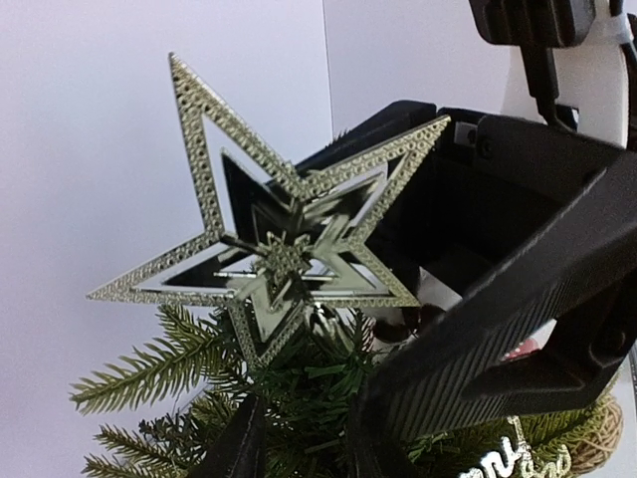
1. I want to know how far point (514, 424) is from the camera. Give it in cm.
10.6
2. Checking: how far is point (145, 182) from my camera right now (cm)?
38.5
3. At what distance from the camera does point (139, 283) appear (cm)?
7.3
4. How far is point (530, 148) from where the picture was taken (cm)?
8.6
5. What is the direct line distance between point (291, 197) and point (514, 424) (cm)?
12.7
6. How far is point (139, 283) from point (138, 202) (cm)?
35.5
